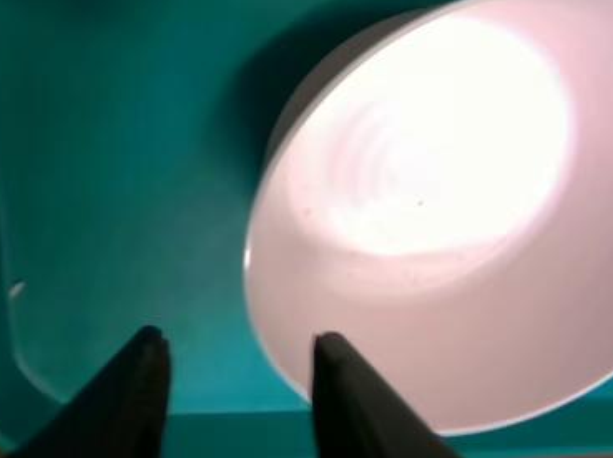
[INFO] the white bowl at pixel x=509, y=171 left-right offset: Right by 8 cm
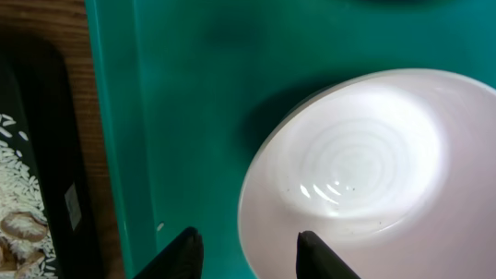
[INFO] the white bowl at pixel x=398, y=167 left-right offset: Right by 8 cm
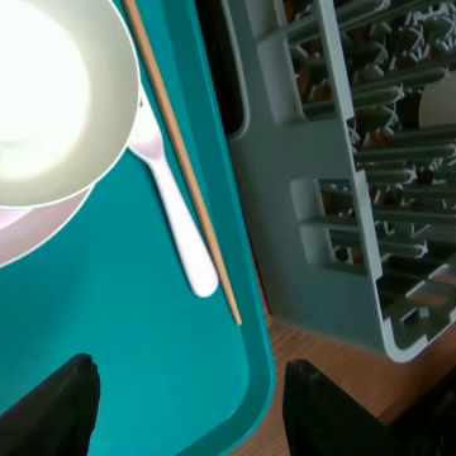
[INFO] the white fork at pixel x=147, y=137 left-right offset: Left by 3 cm
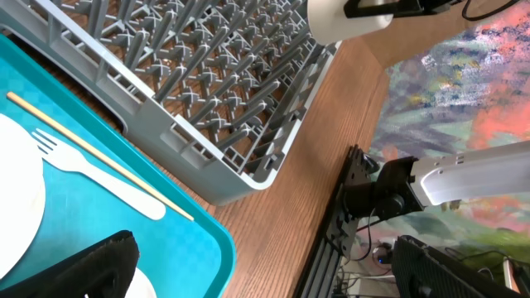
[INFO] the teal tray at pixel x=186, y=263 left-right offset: Left by 10 cm
